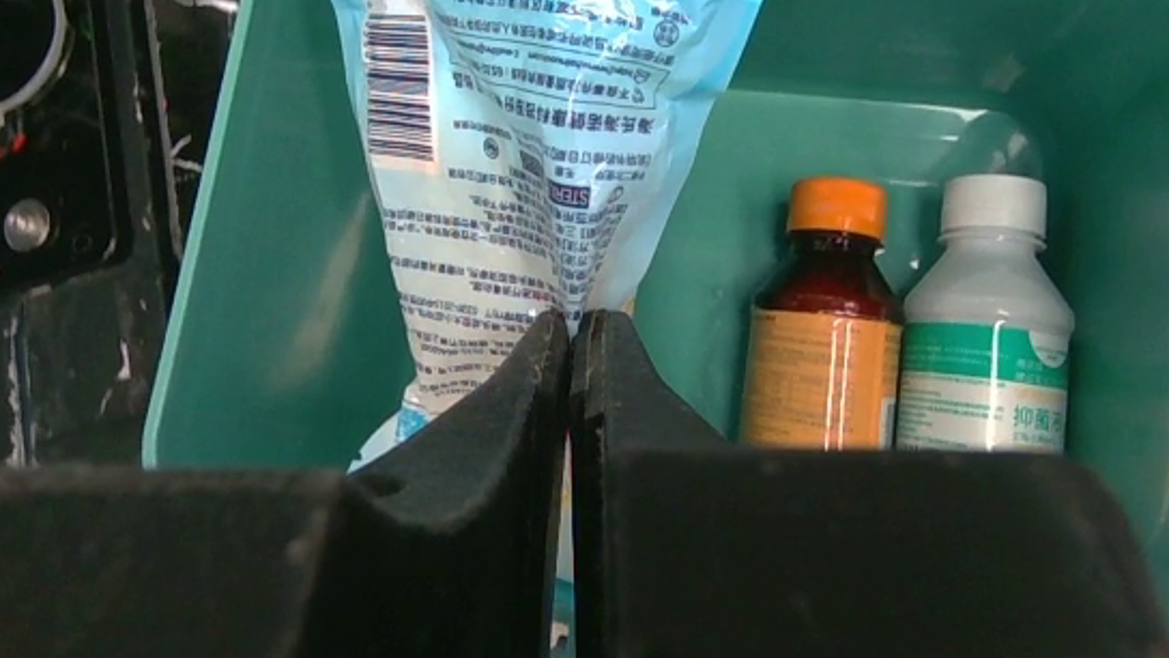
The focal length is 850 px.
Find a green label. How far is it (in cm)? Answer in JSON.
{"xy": [937, 349], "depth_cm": 23.2}
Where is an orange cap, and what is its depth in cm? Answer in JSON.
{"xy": [828, 205], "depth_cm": 24.6}
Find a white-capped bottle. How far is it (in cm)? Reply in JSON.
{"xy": [991, 323], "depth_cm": 22.7}
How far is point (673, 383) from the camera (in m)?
0.279
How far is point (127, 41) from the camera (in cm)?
34.1
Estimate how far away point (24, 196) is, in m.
0.331
